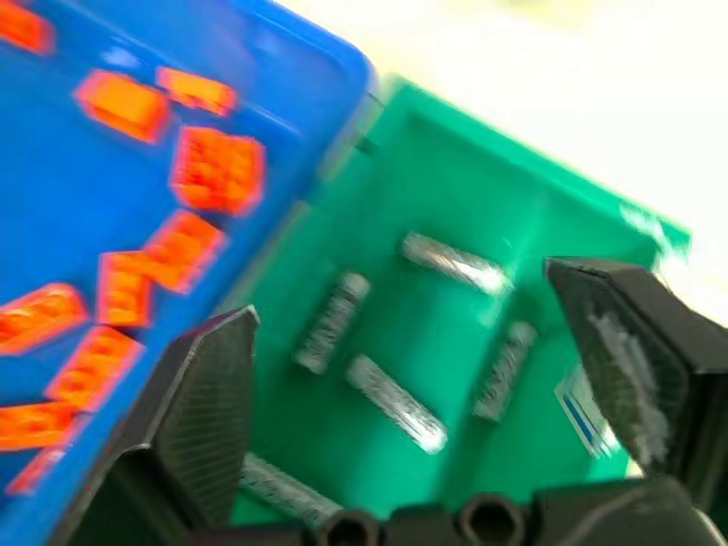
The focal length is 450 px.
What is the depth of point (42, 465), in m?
0.172
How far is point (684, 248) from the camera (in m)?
0.173
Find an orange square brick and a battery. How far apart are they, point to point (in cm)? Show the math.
Orange square brick: pixel (130, 107), depth ≈ 21.7 cm
Battery: pixel (415, 420), depth ≈ 20.0 cm
Offset in the image plane ≈ 20.1 cm
Depth offset = 21.7 - 20.0 = 1.7 cm
Total distance = sqrt(offset in the image plane^2 + depth offset^2) = sqrt(20.1^2 + 1.7^2) = 20.2 cm
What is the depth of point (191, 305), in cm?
15.1
